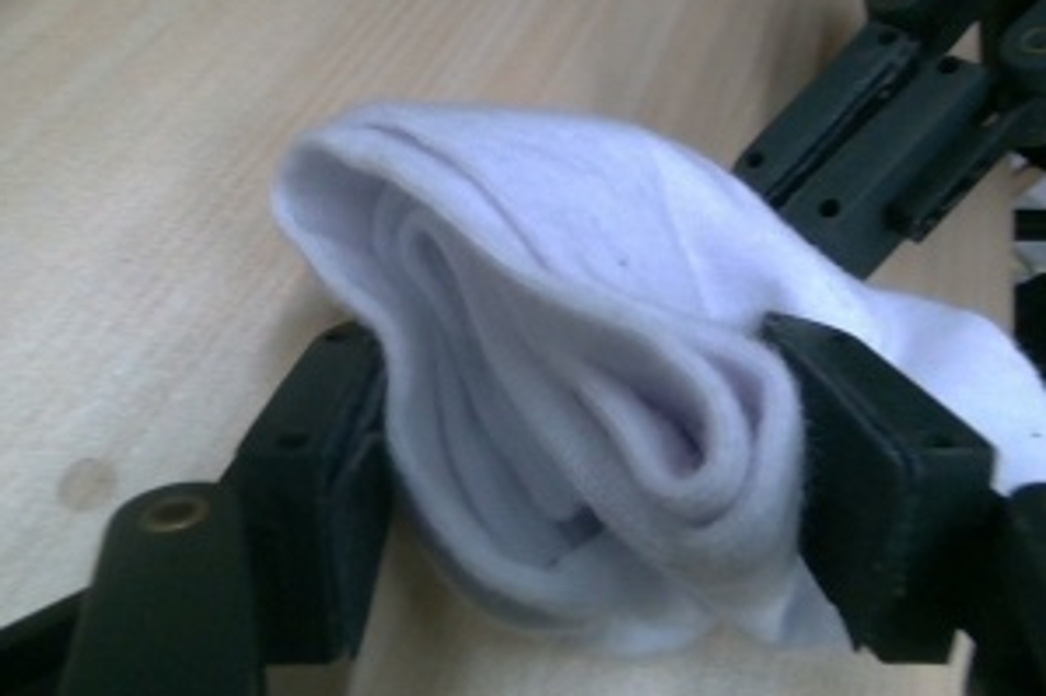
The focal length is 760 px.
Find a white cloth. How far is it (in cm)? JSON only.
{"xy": [561, 267], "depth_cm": 8.1}
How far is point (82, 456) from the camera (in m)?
0.092
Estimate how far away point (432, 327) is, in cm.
8.9
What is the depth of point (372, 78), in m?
0.133
